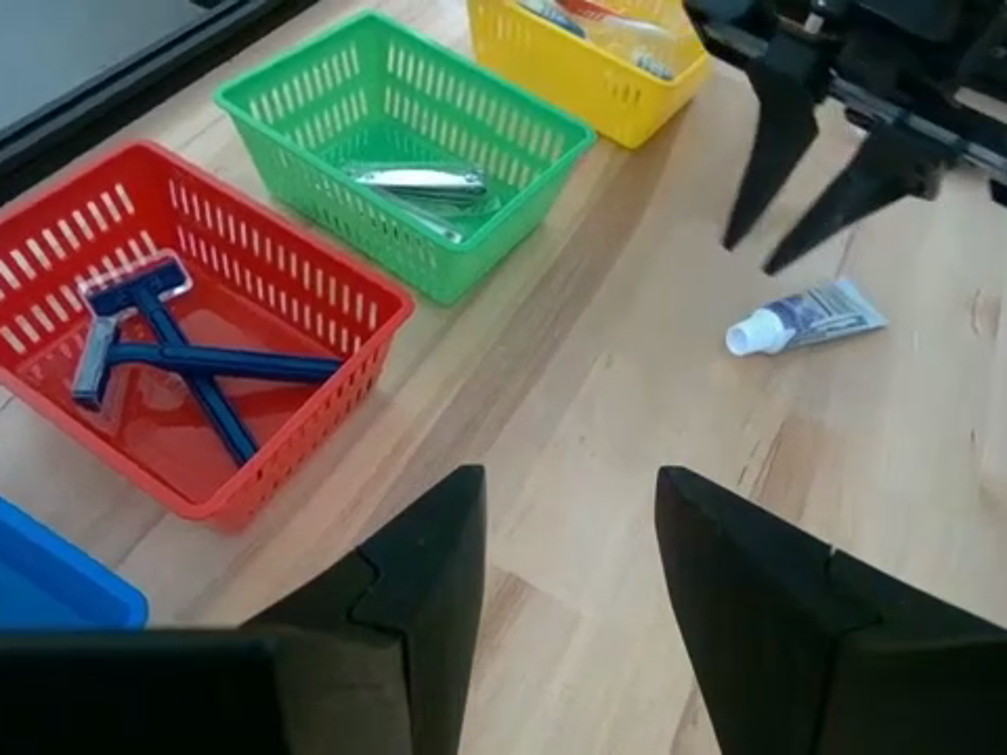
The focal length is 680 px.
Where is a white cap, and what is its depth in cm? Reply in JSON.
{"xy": [756, 336], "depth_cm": 32.8}
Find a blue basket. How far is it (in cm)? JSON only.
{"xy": [26, 584], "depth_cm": 23.8}
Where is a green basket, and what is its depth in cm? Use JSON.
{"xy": [370, 97], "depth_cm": 39.2}
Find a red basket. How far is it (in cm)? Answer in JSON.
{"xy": [282, 296], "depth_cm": 29.9}
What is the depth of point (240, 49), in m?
0.427
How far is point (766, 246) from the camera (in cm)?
38.8
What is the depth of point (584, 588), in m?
0.266
